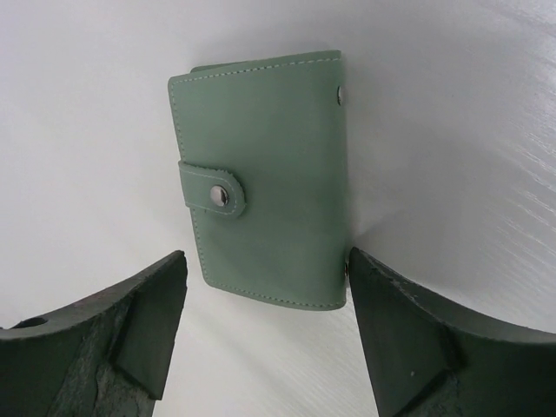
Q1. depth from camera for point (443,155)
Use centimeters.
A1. 12.0

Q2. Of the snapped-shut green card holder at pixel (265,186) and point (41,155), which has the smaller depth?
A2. snapped-shut green card holder at pixel (265,186)

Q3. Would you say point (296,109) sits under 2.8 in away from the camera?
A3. no

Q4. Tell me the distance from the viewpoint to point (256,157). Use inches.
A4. 5.5

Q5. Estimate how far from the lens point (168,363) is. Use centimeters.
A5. 12.1

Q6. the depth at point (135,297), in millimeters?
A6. 92

